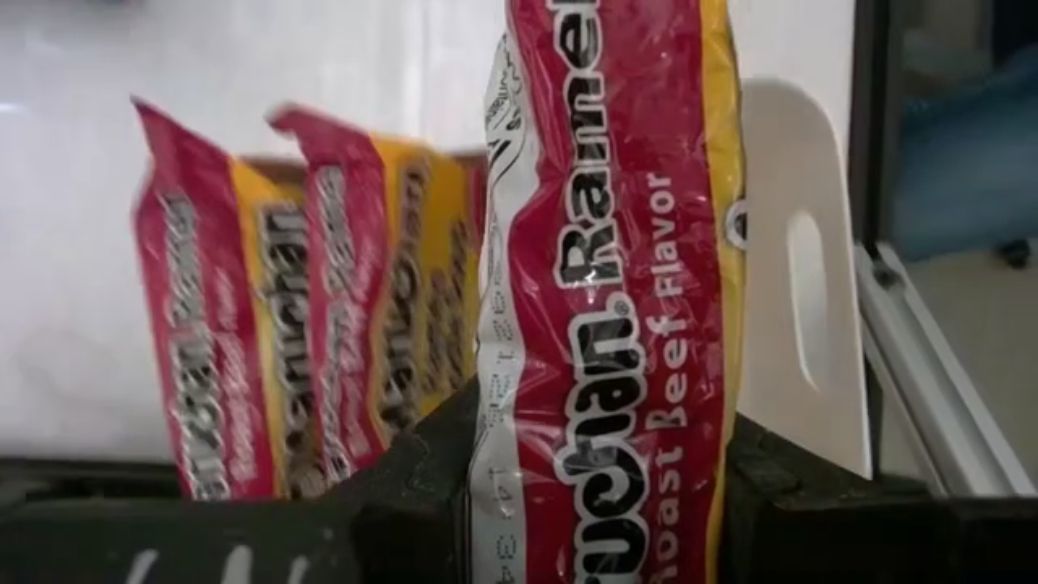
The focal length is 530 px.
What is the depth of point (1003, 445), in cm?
15.7
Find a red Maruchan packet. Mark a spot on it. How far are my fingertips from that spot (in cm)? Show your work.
Where the fingertips would meet: at (572, 388), depth ≈ 11.0 cm
Red Maruchan packet: at (610, 330), depth ≈ 5.8 cm
Forward = object depth - fingertip depth = 5.8 - 11.0 = -5.2 cm
Right of the fingertips ≈ 0.0 cm
Down from the fingertips ≈ -1.5 cm
Straight-line distance = sqrt(forward^2 + right^2 + down^2) = sqrt((-5.2)^2 + 0.0^2 + (-1.5)^2) = 5.4 cm
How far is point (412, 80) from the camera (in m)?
0.231
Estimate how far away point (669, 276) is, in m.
0.060
